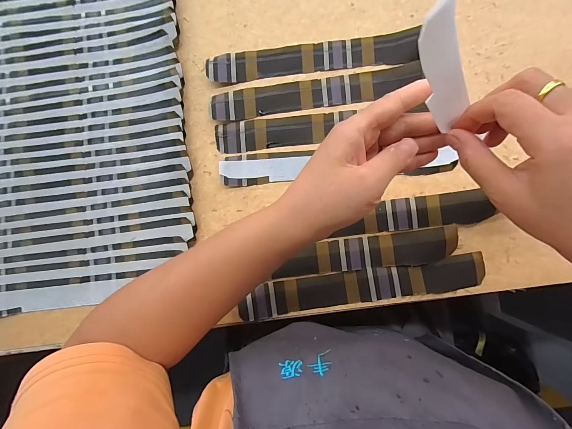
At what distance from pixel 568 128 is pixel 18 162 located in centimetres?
51.6

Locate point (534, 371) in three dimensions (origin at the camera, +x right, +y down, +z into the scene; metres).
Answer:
(0.606, 0.384, 0.728)

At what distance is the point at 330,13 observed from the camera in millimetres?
346

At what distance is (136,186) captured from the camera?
0.354 meters

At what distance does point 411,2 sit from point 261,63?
0.184m

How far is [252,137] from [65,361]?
0.263 metres

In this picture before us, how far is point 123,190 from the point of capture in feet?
1.168

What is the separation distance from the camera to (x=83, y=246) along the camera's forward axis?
350mm

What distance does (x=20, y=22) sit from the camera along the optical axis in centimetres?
36.8

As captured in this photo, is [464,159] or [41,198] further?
[41,198]

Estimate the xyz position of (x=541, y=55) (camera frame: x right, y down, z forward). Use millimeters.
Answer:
(277, -172, 322)

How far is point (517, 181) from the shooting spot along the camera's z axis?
18.0cm

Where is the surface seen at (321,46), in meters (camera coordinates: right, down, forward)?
(0.041, -0.195, 0.346)

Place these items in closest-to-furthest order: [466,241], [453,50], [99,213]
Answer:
[453,50] < [466,241] < [99,213]

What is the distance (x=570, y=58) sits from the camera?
0.320m

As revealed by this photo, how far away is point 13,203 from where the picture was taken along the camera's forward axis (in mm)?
361

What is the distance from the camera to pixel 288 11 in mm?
349

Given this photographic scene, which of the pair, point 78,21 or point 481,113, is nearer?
point 481,113

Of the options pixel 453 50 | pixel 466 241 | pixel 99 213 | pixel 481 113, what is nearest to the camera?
pixel 453 50

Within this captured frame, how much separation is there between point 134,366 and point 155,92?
29.0 cm

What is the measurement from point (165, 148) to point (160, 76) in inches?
3.26

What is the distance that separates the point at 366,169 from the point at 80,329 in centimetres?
25.5
